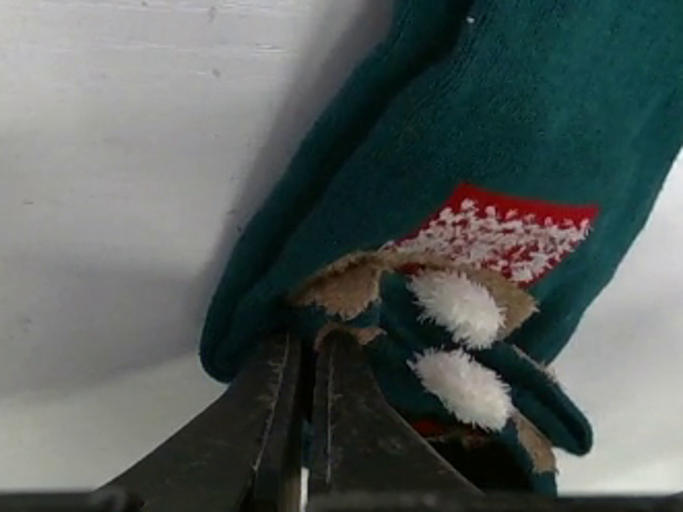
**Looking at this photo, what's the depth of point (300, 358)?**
about 13.1 cm

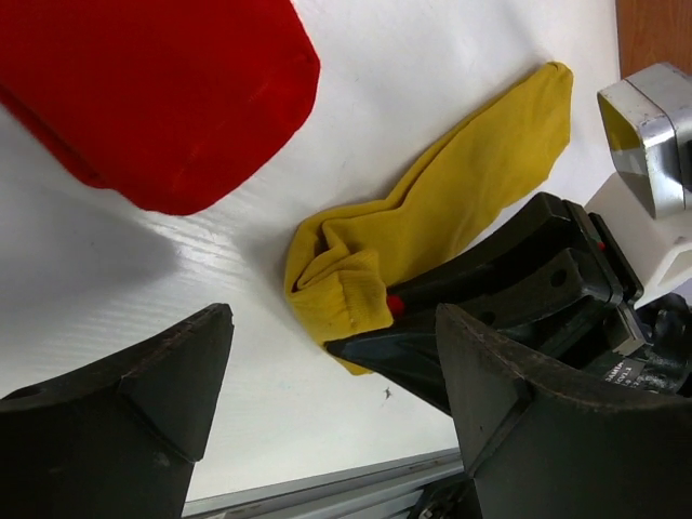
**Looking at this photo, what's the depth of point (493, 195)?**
about 25.8 cm

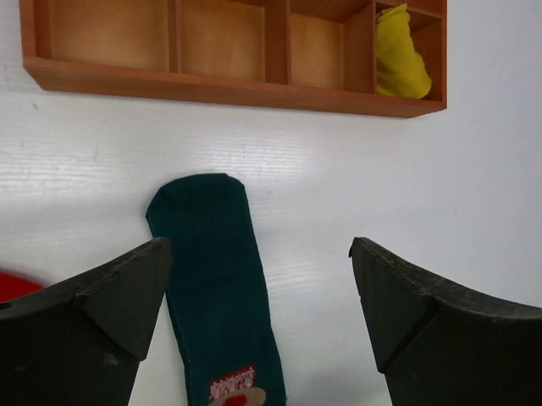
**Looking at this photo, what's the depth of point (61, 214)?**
about 23.8 cm

